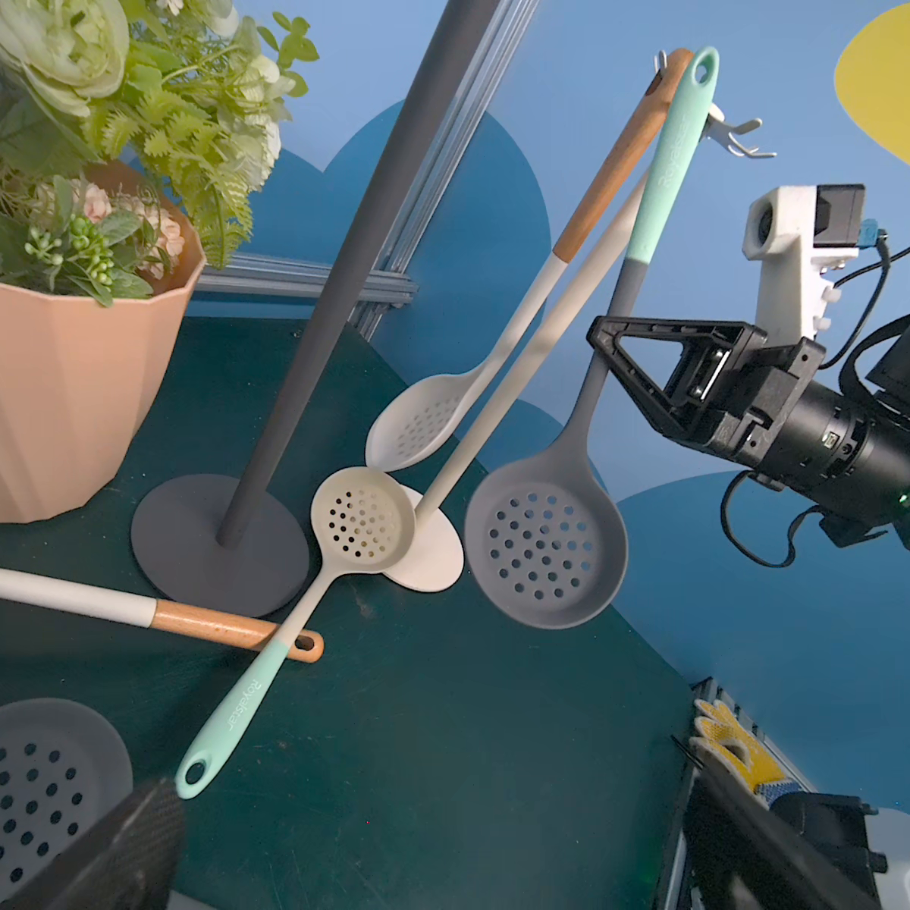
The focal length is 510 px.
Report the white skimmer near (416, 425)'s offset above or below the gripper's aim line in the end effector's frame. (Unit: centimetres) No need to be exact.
6 centimetres down.
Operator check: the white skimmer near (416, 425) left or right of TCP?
Left.
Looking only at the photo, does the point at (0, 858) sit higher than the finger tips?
No.
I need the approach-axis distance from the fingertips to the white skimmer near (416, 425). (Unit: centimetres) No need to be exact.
Roughly 34 centimetres.
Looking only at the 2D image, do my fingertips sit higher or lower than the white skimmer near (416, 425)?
Lower.
